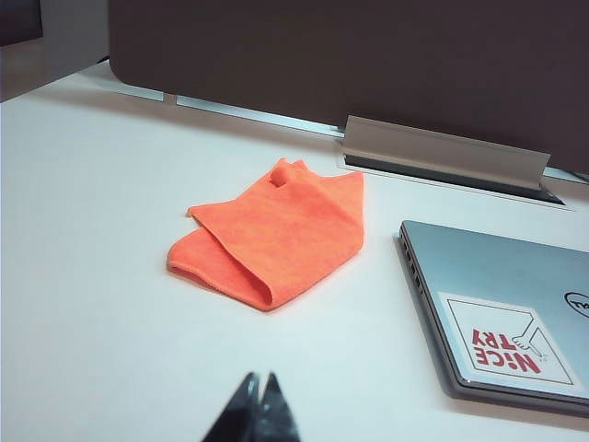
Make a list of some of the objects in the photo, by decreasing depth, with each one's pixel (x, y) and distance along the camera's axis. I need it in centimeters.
1. orange cloth: [262, 248]; 40.1 cm
2. gray laptop: [508, 318]; 35.7 cm

